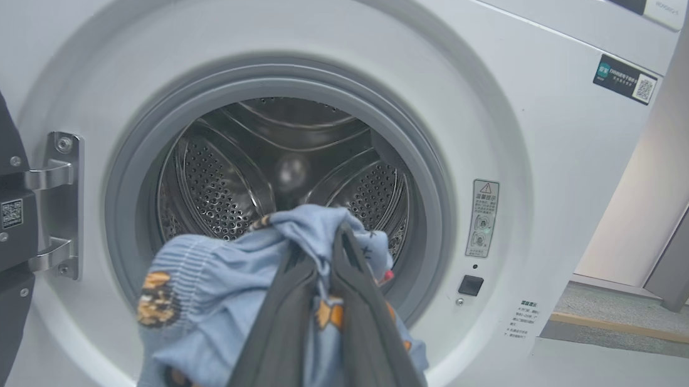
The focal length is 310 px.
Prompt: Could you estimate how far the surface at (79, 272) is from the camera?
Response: 27.9 cm

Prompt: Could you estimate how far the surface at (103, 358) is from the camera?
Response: 31.4 cm

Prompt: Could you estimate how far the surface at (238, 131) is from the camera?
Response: 56.9 cm

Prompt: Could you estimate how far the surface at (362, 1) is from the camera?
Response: 22.5 cm

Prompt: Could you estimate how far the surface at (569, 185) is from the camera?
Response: 28.1 cm

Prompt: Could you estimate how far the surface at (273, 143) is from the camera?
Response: 58.3 cm

